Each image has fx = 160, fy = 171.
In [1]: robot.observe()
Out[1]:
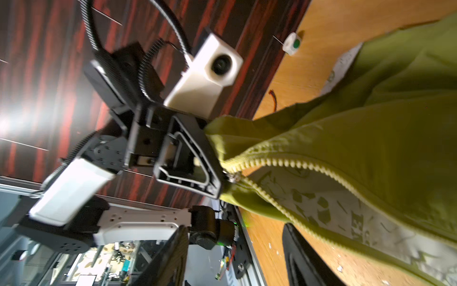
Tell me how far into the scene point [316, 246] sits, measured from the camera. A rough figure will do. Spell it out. twenty-eight centimetres
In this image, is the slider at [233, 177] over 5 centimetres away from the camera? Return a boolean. true
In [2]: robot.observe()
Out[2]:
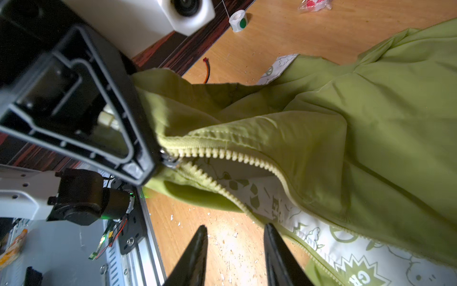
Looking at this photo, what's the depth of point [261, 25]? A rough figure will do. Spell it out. forty-seven centimetres
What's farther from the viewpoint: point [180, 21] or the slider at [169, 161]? point [180, 21]
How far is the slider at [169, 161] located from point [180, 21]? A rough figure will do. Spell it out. nine centimetres
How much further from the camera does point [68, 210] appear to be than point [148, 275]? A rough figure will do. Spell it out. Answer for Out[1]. twenty centimetres
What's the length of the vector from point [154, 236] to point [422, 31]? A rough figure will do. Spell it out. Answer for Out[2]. fifty-eight centimetres
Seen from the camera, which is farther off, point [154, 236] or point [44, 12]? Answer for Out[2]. point [154, 236]
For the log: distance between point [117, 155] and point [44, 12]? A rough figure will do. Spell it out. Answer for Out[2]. seven centimetres
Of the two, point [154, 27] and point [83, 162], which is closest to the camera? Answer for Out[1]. point [83, 162]
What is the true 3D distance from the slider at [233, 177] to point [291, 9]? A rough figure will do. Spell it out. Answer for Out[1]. seventy-one centimetres
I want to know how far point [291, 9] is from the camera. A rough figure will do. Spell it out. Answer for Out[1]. fifty-nine centimetres
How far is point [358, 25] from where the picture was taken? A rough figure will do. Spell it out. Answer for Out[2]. thirty-four centimetres
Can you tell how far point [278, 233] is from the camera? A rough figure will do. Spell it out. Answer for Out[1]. thirty-five centimetres
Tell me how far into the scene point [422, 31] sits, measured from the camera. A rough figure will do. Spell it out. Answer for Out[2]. twenty-four centimetres
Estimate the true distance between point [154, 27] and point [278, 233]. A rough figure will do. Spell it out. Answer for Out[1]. sixty-five centimetres
